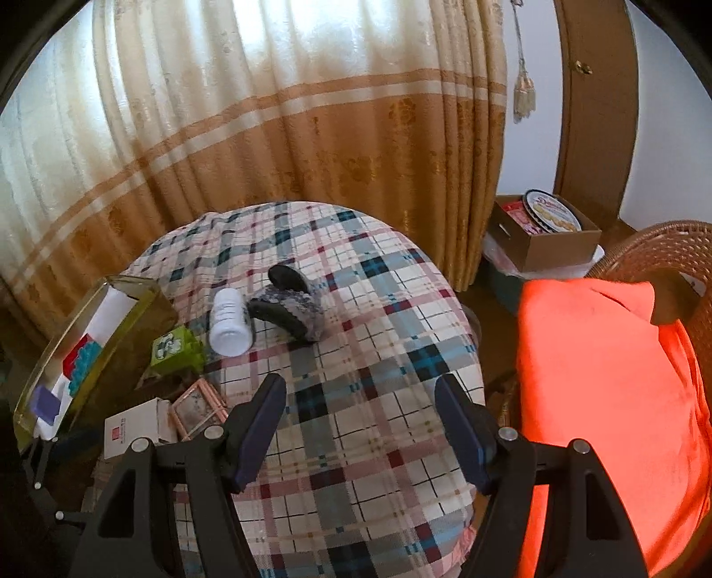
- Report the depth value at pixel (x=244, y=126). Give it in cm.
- About 41.9 centimeters
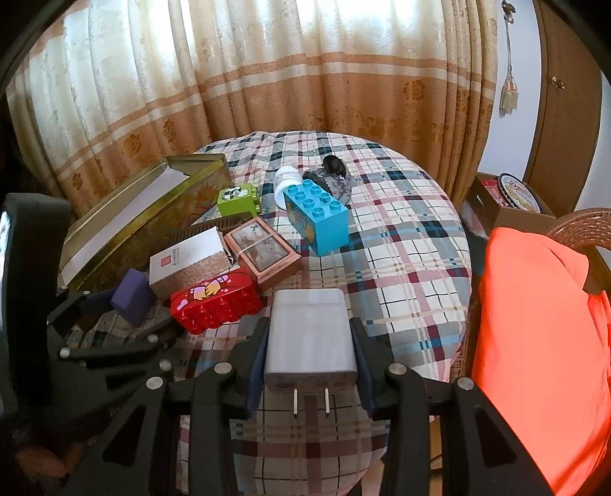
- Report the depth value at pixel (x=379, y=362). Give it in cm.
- About 8.1 centimeters
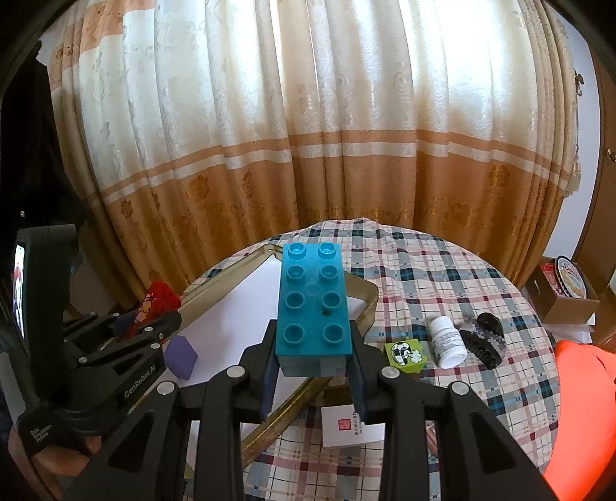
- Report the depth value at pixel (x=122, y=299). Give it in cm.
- About 108.2 centimeters
